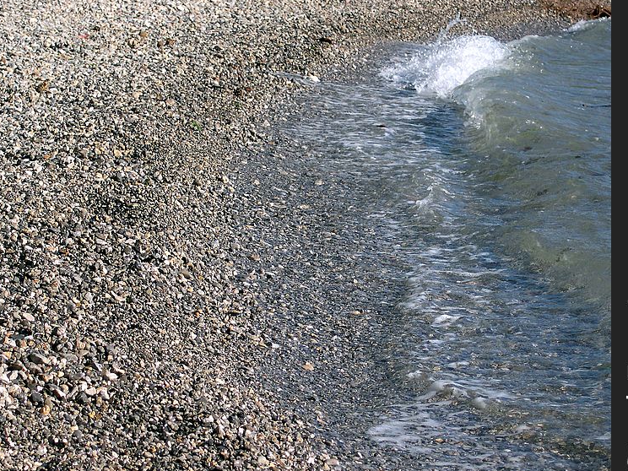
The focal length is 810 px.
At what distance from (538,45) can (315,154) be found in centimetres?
738

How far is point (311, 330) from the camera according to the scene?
750 centimetres

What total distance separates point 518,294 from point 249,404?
129 inches

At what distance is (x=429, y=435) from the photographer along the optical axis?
20.7 feet

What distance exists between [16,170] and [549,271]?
594 cm

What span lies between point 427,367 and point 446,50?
9329 mm

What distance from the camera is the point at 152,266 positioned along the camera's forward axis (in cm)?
784

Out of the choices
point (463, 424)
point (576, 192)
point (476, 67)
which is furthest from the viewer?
point (476, 67)

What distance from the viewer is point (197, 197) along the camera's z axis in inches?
369

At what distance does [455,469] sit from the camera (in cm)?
595

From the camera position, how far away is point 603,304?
26.4 ft

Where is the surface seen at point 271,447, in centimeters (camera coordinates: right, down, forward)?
(-31, 154, 590)

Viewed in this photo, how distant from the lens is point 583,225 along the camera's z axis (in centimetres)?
946

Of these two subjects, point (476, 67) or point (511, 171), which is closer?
point (511, 171)

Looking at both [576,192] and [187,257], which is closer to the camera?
[187,257]

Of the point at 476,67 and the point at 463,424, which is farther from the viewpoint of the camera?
the point at 476,67

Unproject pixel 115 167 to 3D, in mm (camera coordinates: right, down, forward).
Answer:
(-2337, -799, 9532)

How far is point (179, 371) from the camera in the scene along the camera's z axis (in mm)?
6541

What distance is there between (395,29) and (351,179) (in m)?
6.69

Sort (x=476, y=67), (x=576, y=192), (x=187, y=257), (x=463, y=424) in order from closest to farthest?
(x=463, y=424)
(x=187, y=257)
(x=576, y=192)
(x=476, y=67)

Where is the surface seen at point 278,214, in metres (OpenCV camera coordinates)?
(-0.41, -0.24, 9.33)

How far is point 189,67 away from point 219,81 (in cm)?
59

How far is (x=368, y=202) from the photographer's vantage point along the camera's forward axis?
9885 millimetres
